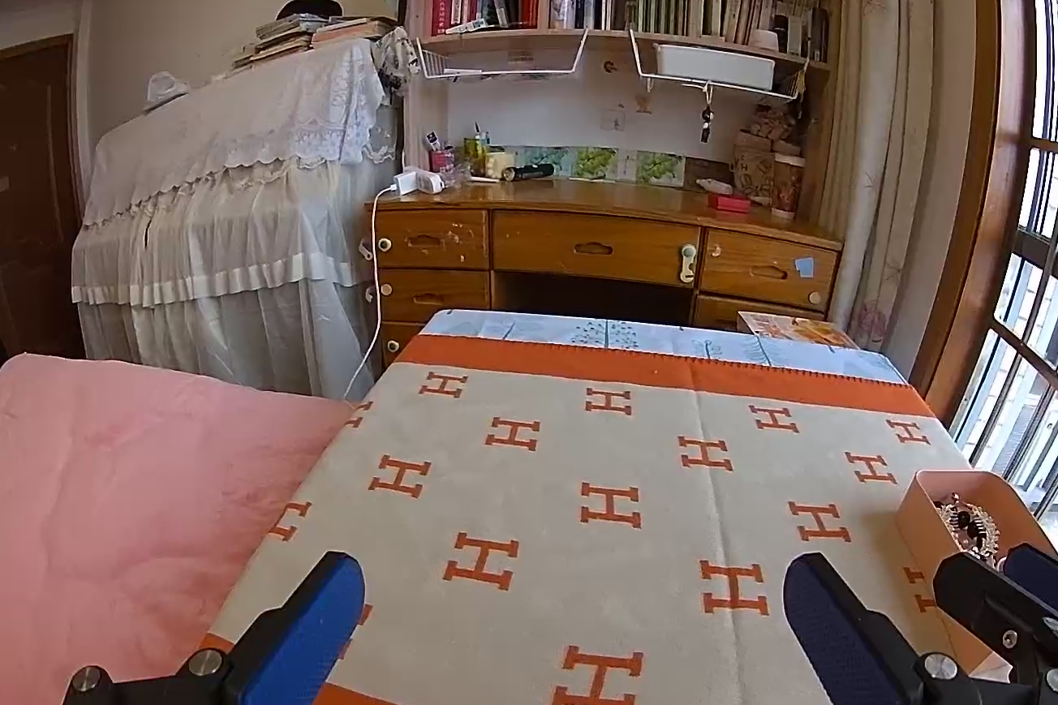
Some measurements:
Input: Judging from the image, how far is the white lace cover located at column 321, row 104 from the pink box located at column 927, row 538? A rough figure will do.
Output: 1554mm.
